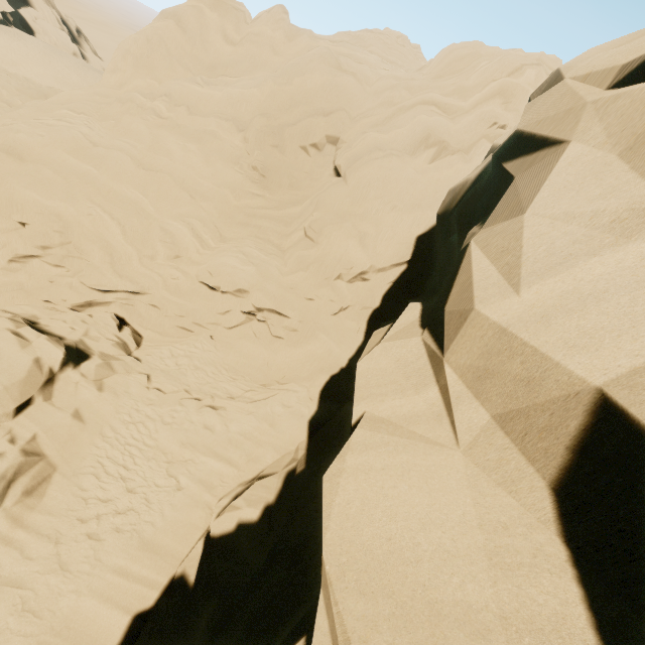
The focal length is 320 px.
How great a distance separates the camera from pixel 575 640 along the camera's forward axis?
61.2 inches

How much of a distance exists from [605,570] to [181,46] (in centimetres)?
2380

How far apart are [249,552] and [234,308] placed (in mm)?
9224

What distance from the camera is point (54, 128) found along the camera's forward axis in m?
13.7

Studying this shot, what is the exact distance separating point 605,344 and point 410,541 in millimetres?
1783

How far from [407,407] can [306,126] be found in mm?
15289

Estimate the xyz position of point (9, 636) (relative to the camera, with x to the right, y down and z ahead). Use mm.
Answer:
(-6368, 6388, 6562)

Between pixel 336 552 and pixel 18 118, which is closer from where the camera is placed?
pixel 336 552

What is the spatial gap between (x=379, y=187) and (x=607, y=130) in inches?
397

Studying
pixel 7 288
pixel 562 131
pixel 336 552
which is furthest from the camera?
pixel 7 288

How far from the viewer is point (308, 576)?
4.18m

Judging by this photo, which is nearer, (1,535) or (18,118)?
(1,535)

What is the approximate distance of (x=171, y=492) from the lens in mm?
9594

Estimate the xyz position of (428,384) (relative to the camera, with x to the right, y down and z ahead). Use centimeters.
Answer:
(111, 65, 336)

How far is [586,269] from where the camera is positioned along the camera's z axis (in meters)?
2.36

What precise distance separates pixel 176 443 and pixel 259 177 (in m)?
12.4

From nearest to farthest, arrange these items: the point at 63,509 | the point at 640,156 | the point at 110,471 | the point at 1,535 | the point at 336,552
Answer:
the point at 336,552 < the point at 640,156 < the point at 1,535 < the point at 63,509 < the point at 110,471

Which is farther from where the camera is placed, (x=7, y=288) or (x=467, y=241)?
(x=7, y=288)

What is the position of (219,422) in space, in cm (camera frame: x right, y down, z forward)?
(-365, 354, 1138)

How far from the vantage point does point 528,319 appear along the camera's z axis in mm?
2434

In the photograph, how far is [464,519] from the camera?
2.24 metres

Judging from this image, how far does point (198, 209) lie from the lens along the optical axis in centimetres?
1482

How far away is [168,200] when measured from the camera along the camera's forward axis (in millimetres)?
14586
